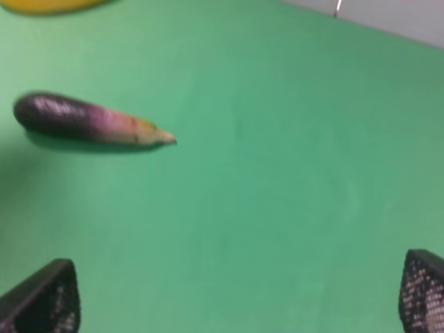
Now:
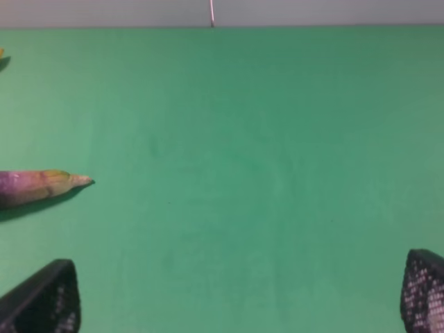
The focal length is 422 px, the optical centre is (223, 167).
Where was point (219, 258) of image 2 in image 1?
[272, 257]
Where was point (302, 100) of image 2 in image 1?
[405, 124]
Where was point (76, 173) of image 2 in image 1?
[163, 129]
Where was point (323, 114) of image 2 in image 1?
[422, 146]
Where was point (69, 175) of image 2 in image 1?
[156, 128]
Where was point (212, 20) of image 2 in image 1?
[337, 10]
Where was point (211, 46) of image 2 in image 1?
[327, 38]
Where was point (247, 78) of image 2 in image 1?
[354, 82]
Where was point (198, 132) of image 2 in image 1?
[287, 124]
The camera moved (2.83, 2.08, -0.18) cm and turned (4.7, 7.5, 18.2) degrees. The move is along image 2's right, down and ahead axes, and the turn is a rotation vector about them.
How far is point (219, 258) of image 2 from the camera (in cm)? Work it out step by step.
Same point in image 1: (272, 257)
Lens distortion: small
Without the rotation = (272, 257) rotated by (-4.7, -7.5, -18.2) degrees = (249, 281)
Disparity in x = 249 - 219 = 30 px
Pixels from centre = 249 - 223 = 26 px
Depth = (focal length * move right - pixels from centre * move ahead) / disparity = (422 * 2.83 - 26 * (-0.18)) / 30 = (1194.26 - (-4.68)) / 30 = 1198.94 / 30 = 40.0 cm
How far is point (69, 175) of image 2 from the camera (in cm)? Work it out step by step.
Same point in image 1: (156, 128)
Lens distortion: small
Without the rotation = (156, 128) rotated by (-4.7, -7.5, -18.2) degrees = (95, 194)
Disparity in x = 95 - 69 = 26 px
Pixels from centre = 95 - 223 = -128 px
Depth = (focal length * move right - pixels from centre * move ahead) / disparity = (422 * 2.83 - (-128) * (-0.18)) / 26 = (1194.26 - 23.04) / 26 = 1171.22 / 26 = 45.0 cm
